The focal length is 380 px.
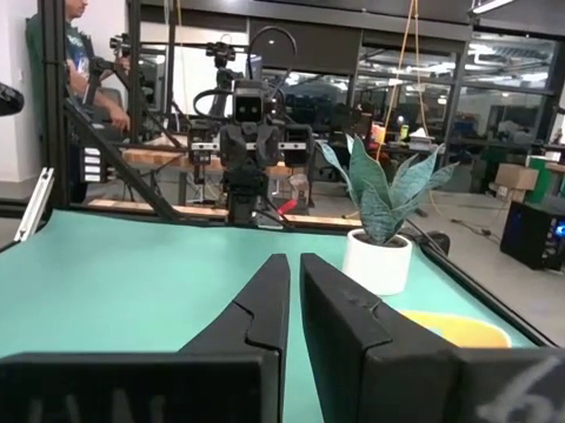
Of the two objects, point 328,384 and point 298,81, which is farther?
point 298,81

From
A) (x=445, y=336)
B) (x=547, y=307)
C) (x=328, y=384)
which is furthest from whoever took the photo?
(x=547, y=307)

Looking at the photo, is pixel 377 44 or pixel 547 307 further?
pixel 377 44

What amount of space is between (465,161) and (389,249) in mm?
4785

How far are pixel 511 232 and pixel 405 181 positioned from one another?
3230 millimetres

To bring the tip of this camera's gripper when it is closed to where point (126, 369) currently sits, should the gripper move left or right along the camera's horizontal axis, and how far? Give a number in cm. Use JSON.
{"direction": "left", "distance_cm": 1.9}

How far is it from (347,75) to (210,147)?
12.276ft

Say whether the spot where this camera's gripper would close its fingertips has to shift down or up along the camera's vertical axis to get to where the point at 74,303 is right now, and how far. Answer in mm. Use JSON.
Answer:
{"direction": "down", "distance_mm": 94}

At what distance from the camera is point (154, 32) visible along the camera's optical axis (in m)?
3.532

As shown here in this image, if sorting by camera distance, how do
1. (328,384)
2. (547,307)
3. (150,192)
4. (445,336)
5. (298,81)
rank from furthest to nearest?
1. (298,81)
2. (547,307)
3. (150,192)
4. (445,336)
5. (328,384)

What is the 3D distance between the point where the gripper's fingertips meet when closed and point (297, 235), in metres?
0.675

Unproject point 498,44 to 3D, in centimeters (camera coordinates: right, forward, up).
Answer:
(241.8, 436.6, 188.2)

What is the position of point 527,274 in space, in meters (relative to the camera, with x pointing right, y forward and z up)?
(1.837, 2.934, -0.472)

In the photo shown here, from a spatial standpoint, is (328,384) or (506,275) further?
(506,275)

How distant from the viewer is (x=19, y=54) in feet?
10.533

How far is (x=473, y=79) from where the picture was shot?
4.446m

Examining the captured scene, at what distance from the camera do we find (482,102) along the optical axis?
14.877ft

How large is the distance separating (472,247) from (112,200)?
332.0 centimetres

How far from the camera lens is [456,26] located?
4.102 m

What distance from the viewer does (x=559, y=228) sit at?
2990 mm

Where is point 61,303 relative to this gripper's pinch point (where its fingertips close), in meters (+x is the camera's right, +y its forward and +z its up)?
(-0.273, 0.340, -0.094)

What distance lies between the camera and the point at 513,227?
3.260 m

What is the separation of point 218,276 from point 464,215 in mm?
4181

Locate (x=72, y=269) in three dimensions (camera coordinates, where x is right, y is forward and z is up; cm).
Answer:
(-30.4, 53.7, -8.4)

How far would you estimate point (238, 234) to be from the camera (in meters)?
0.752

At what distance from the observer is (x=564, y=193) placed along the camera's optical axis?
11.256 ft

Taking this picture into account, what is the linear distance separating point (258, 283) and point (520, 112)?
5.470 m
